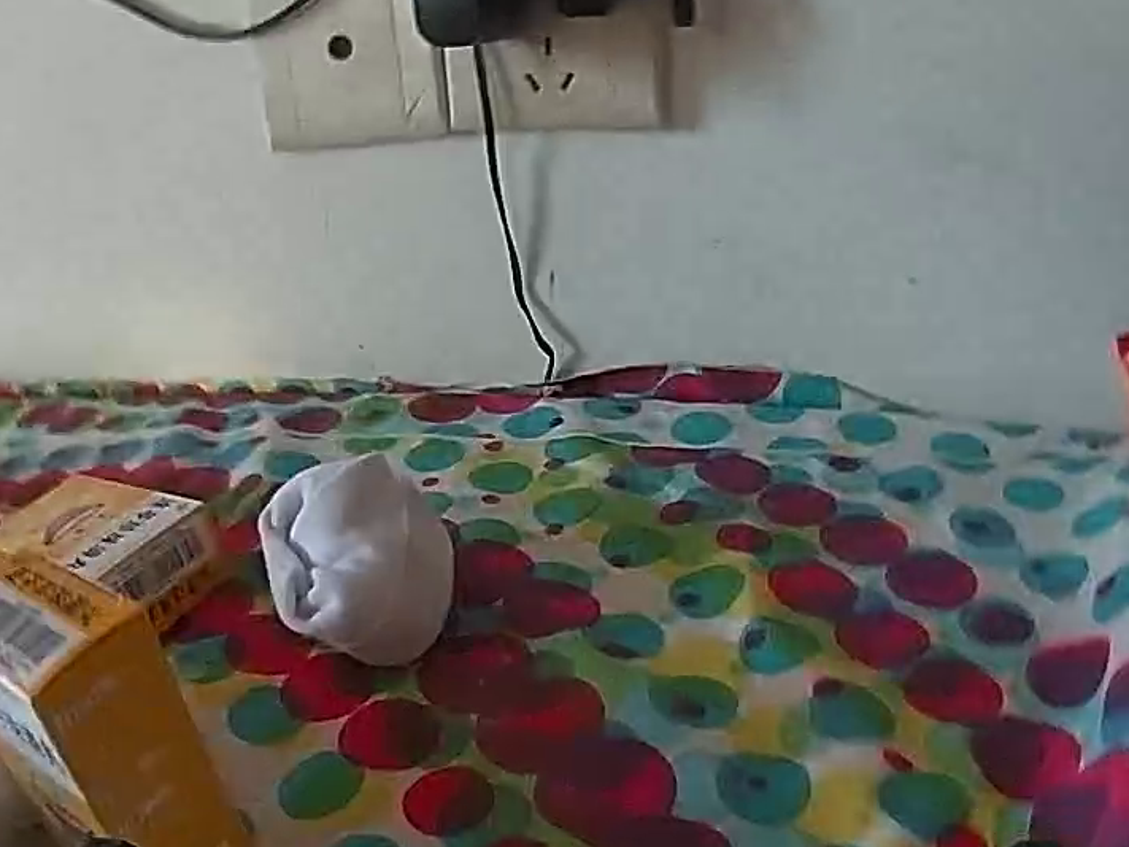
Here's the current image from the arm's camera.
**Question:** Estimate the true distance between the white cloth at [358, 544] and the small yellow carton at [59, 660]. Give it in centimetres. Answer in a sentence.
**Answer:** The estimated distance from the small yellow carton at [59, 660] to the white cloth at [358, 544] is 11.8 centimetres.

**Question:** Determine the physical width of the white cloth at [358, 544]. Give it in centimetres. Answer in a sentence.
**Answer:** The true width of the white cloth at [358, 544] is 5.5 centimetres.

